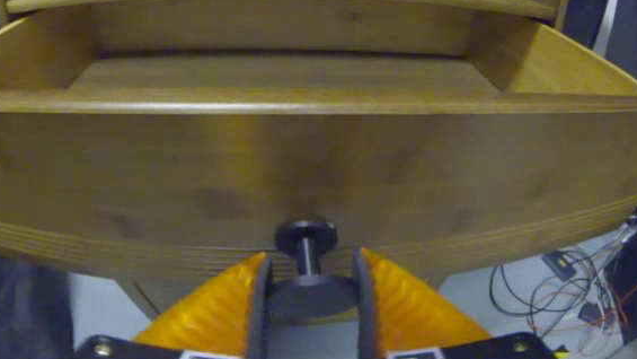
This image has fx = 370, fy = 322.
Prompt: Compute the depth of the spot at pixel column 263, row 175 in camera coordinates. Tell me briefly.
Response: Maybe 140 millimeters.

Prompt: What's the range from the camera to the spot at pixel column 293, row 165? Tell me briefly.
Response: Roughly 137 millimeters.

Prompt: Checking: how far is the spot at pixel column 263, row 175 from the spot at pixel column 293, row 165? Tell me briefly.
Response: The distance is about 13 millimeters.

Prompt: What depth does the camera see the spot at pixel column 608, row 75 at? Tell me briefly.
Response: About 205 millimeters from the camera.

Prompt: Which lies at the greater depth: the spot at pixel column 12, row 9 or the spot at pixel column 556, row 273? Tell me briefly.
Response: Farther: the spot at pixel column 556, row 273

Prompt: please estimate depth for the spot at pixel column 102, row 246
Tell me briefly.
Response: Close to 171 millimeters.

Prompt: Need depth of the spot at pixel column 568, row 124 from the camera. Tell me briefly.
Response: 141 millimeters.

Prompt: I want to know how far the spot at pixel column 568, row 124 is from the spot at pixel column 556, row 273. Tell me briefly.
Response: The distance is about 1119 millimeters.

